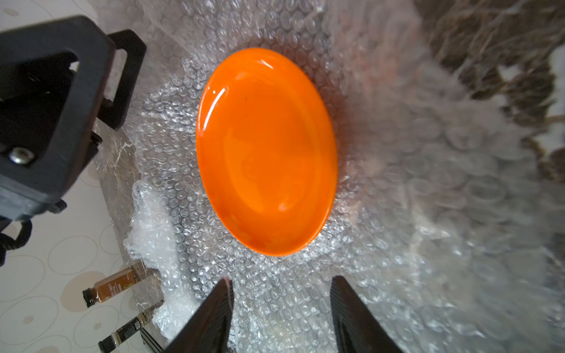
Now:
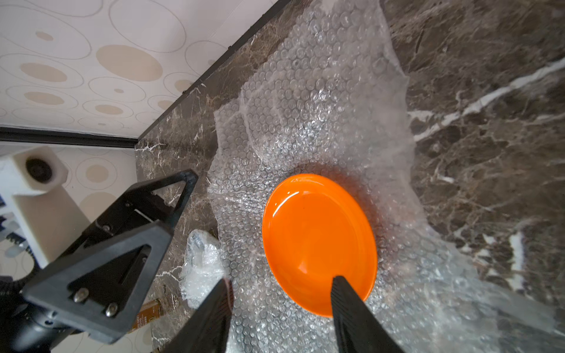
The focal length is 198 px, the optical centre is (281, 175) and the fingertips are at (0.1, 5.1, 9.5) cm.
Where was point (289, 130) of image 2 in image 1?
out of view
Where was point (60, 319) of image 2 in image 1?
out of view
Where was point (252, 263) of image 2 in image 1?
[191, 197]
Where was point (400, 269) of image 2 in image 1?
[369, 166]
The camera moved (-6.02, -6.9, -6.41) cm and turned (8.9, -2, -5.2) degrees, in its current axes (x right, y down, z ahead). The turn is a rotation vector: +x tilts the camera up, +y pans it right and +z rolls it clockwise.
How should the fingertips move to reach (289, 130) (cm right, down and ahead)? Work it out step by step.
Match in image 1: out of view, so can't triangulate
Depth: about 26.8 cm
Right of the camera: about 1.1 cm
Down from the camera: about -5.7 cm
Offset = (right, down, depth) - fingertips = (1.1, -5.7, 26.8) - (0.1, 5.1, 9.5) = (1.0, -10.8, 17.3) cm
Is that point where the fingertips would close? no
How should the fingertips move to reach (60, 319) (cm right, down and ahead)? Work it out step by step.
Match in image 1: out of view, so can't triangulate
Depth: about 12.6 cm
Right of the camera: about -14.1 cm
Down from the camera: about 8.6 cm
Offset = (right, down, depth) - fingertips = (-14.1, 8.6, 12.6) - (0.1, 5.1, 9.5) = (-14.2, 3.5, 3.1) cm
Is that point where the fingertips would close? no
